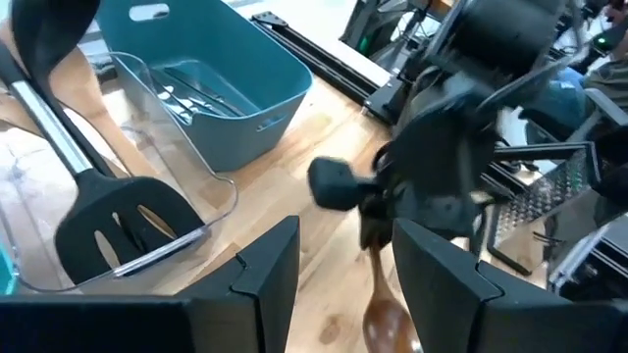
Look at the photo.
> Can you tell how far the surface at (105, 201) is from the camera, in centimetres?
28.2 cm
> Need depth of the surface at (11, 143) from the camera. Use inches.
14.6 in
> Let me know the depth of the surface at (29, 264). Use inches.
11.9 in
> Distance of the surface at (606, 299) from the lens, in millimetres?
601 mm
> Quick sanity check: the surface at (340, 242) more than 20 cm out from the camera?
Yes
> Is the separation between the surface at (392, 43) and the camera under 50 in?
No
